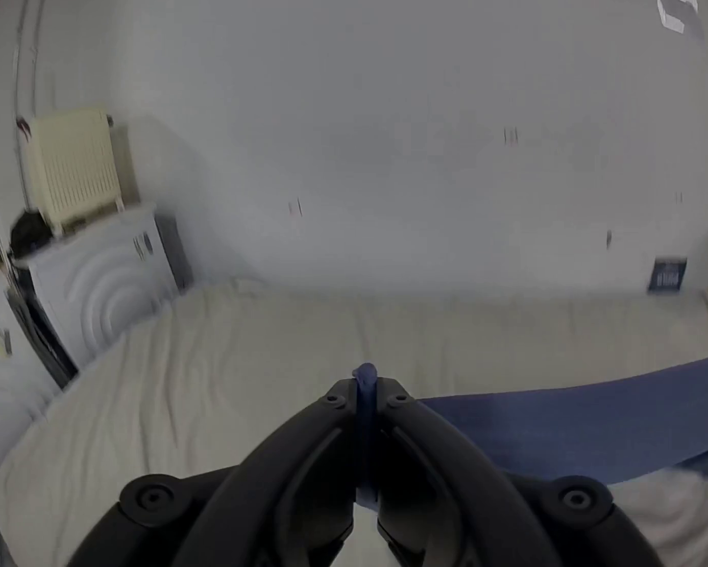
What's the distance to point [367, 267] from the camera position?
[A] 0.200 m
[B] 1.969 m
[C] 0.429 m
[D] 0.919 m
[D] 0.919 m
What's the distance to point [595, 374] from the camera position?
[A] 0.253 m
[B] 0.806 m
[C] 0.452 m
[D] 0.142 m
[C] 0.452 m
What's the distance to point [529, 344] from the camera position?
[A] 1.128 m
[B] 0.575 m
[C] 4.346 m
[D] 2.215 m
[B] 0.575 m
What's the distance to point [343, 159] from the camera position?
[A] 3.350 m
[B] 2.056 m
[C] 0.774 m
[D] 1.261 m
[C] 0.774 m
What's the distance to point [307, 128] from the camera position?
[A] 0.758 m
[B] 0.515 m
[A] 0.758 m
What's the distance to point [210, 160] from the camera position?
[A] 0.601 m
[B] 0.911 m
[B] 0.911 m
